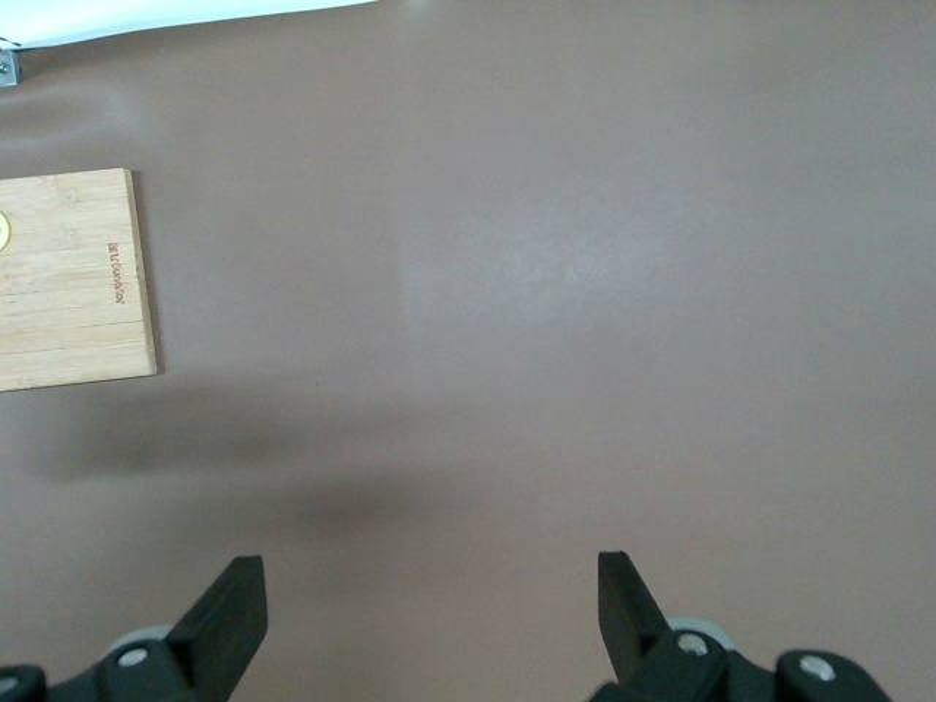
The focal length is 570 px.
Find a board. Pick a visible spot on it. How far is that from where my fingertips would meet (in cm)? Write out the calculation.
Where the fingertips would meet: pixel (434, 559), depth ≈ 16.4 cm
Board: pixel (76, 325), depth ≈ 64.1 cm
Forward = object depth − fingertip depth = 64.1 − 16.4 = 47.7 cm
Right of the fingertips ≈ -44.1 cm
Down from the fingertips ≈ -9.2 cm
Total distance = √(forward² + right² + down²) = √(47.7² + (-44.1)² + (-9.2)²) = 65.6 cm
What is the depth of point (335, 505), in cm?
67.2
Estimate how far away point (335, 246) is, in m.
0.656
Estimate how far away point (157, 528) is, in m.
0.672
